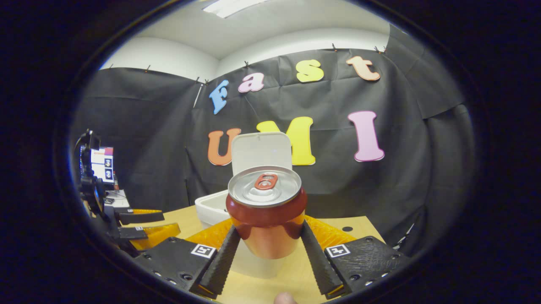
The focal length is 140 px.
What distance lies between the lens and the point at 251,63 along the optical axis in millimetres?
1039

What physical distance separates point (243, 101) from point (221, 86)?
0.428 metres

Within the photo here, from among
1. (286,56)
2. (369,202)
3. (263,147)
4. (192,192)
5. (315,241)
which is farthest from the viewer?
(192,192)

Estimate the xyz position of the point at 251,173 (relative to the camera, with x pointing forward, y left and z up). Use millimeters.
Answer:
(111, 17, -16)

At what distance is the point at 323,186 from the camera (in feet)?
2.074

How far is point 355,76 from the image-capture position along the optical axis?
1.838ft

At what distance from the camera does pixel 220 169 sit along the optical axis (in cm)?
92.2

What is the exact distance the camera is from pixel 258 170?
0.115 meters

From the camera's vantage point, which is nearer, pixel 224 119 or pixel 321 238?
pixel 321 238

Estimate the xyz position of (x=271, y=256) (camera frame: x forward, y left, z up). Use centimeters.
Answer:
(10.7, 0.0, -12.3)

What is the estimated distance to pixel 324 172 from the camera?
63.6 centimetres

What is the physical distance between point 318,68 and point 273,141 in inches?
30.38

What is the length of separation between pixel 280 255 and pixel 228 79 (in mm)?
1402

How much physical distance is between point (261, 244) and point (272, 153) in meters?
0.298

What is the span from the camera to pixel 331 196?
2.024 ft

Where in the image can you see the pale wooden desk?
(262, 287)

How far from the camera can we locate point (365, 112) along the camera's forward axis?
1.802ft

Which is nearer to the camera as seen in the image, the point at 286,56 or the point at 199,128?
the point at 286,56
